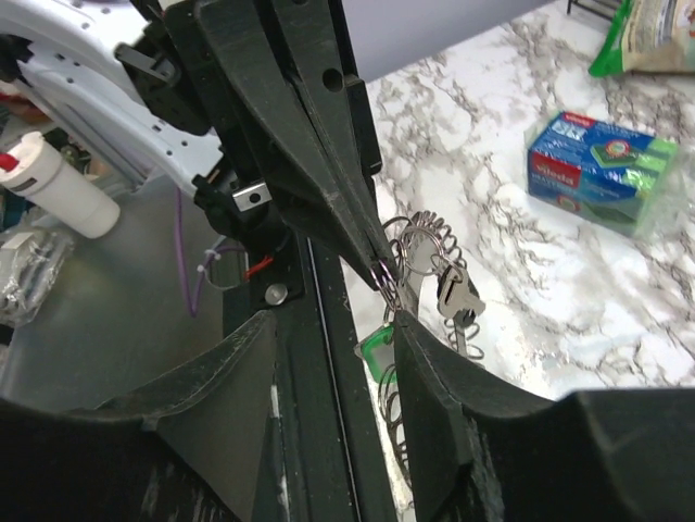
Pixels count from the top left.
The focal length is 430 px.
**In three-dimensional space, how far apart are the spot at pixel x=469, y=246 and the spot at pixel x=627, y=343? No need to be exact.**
176 mm

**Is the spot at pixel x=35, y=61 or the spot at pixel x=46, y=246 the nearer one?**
The spot at pixel x=35, y=61

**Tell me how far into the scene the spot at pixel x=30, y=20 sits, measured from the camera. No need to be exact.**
324 mm

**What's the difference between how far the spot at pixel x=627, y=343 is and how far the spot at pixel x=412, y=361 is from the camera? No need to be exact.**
270 mm

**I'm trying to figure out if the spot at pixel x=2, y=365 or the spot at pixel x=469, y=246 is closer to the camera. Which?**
The spot at pixel x=469, y=246

